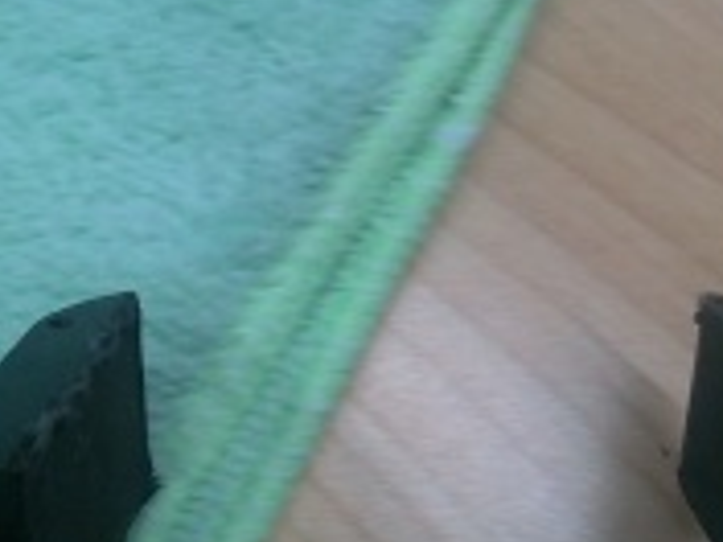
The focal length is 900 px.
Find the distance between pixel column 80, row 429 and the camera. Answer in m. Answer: 0.073 m
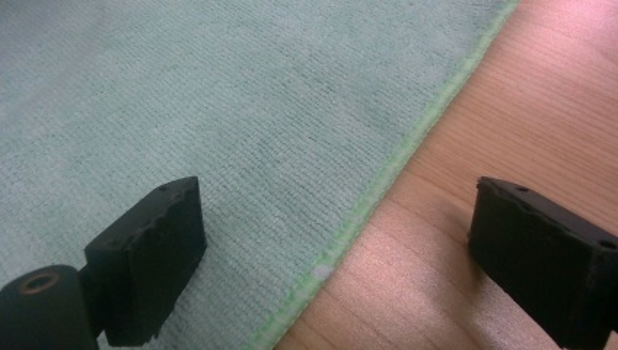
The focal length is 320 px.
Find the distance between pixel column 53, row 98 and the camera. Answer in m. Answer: 0.115 m
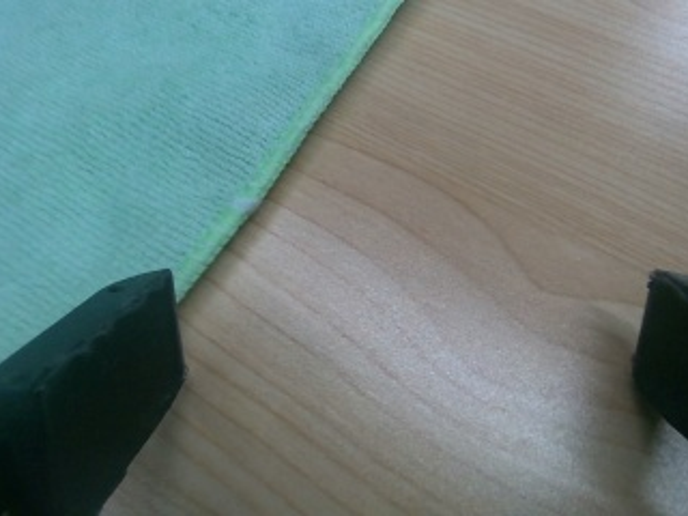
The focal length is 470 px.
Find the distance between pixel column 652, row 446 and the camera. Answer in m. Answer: 0.087 m
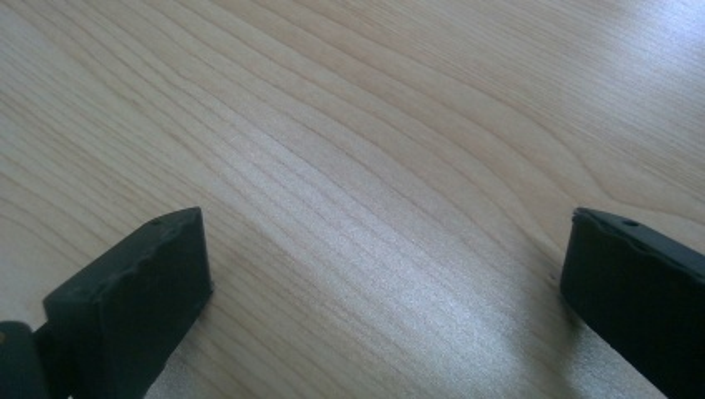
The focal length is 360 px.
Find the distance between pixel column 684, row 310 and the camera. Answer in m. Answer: 0.057 m
